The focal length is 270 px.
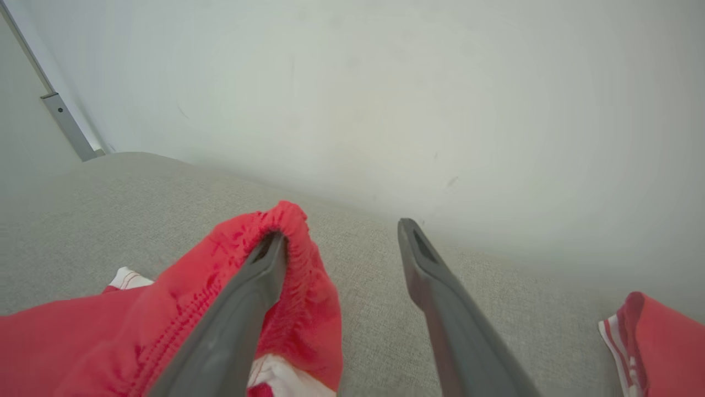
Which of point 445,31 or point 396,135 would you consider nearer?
point 445,31

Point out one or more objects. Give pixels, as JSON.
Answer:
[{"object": "red fabric", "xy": [110, 330]}, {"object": "red cloth", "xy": [655, 337]}]

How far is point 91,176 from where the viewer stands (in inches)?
15.13

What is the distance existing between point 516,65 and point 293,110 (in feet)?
0.99

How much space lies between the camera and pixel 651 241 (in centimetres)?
30.3

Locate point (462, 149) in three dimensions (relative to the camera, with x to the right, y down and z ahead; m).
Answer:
(0.143, -0.061, 0.344)

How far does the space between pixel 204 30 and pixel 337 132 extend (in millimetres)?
265

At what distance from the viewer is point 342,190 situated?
0.47 metres

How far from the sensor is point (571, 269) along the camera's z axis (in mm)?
367

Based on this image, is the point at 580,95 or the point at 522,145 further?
the point at 522,145

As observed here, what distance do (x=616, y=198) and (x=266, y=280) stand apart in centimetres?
39.5

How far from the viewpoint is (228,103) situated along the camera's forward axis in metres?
0.48

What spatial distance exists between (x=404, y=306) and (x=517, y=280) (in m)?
0.12

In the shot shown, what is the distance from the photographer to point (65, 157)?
744 millimetres

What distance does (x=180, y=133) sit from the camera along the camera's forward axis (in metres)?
0.59

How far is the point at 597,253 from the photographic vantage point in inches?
13.38

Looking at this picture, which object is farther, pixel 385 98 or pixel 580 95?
pixel 385 98

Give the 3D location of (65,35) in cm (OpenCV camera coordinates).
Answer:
(-66.6, -37.6, 58.3)
